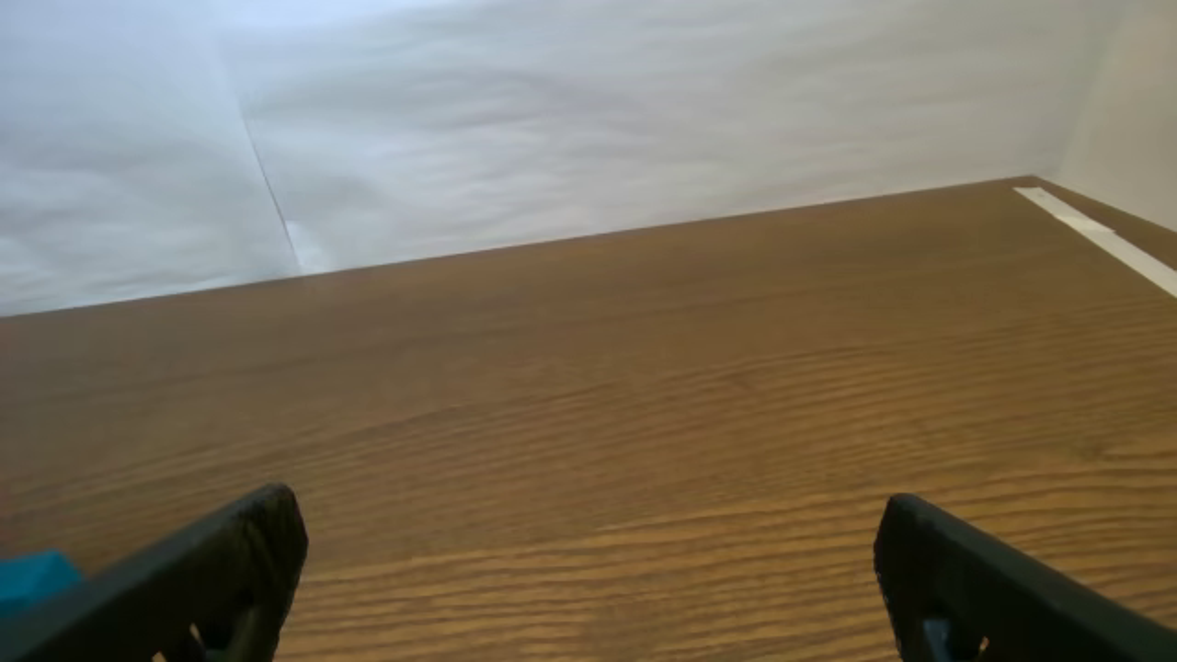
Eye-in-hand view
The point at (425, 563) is 0.0 cm above the table.
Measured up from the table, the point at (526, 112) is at 13.4 cm.
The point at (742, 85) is 13.5 cm above the table.
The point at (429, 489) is 0.0 cm above the table.
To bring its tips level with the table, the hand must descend 17.5 cm.
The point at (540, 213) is 3.3 cm above the table.
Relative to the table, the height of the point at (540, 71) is 16.8 cm.
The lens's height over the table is 25.4 cm.
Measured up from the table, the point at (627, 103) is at 13.1 cm.
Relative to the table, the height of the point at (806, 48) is 16.1 cm.
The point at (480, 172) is 8.3 cm above the table.
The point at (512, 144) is 10.6 cm above the table.
